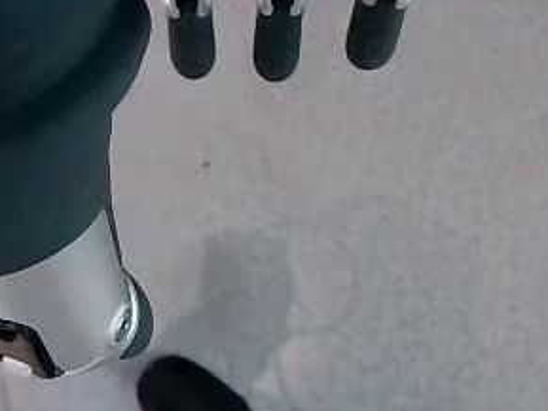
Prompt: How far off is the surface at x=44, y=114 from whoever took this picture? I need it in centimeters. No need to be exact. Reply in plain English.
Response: Roughly 9 cm from the viewpoint.

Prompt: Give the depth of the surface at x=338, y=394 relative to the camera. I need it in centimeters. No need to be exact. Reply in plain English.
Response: About 59 cm from the camera.

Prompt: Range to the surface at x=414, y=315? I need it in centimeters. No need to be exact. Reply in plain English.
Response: 61 cm or so.

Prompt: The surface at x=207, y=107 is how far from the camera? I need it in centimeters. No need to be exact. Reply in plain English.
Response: Around 65 cm.

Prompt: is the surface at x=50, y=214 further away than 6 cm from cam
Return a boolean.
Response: true

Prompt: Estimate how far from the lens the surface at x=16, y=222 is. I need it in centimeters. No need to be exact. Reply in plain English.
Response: Roughly 11 cm.

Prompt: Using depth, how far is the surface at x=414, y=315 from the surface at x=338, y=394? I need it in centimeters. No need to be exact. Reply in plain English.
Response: Approximately 11 cm.

